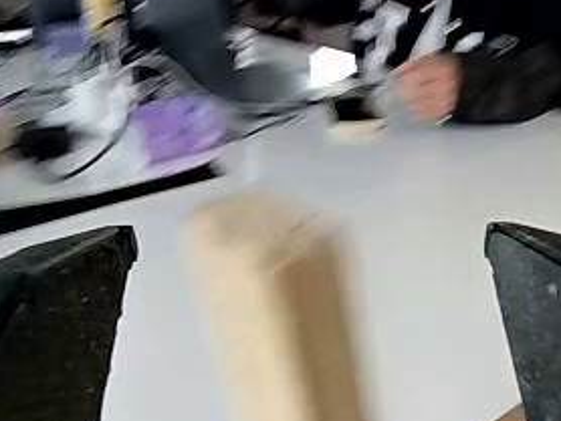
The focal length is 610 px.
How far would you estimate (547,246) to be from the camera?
8.2 cm

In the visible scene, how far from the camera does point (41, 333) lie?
71 millimetres

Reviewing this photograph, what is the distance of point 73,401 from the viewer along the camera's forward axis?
7.9cm

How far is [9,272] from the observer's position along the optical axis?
0.07m
